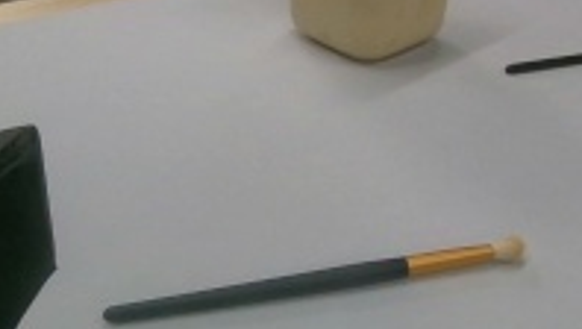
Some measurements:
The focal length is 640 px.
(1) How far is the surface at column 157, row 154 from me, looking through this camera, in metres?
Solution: 0.31
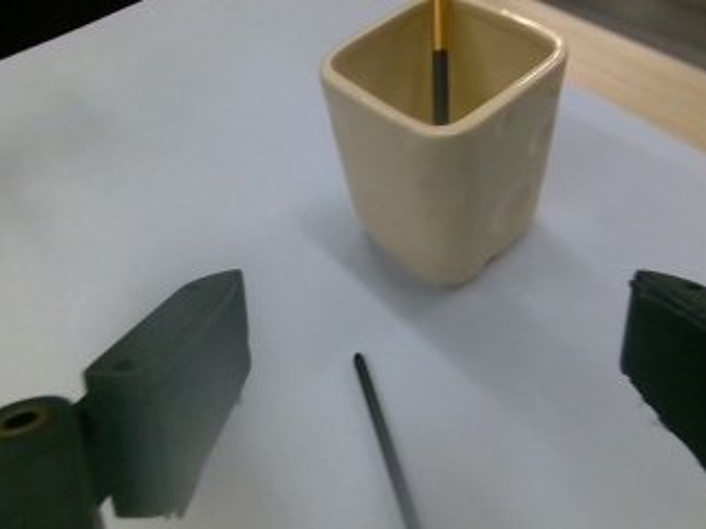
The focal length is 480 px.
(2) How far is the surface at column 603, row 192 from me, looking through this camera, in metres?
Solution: 0.27
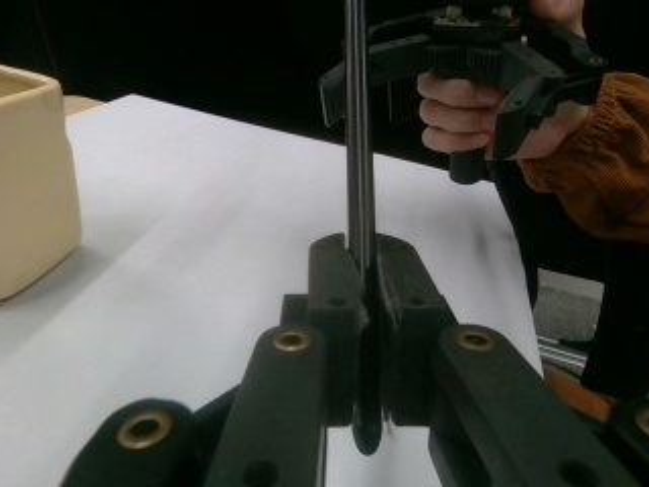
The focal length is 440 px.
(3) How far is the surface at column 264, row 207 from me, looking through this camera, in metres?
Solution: 0.38
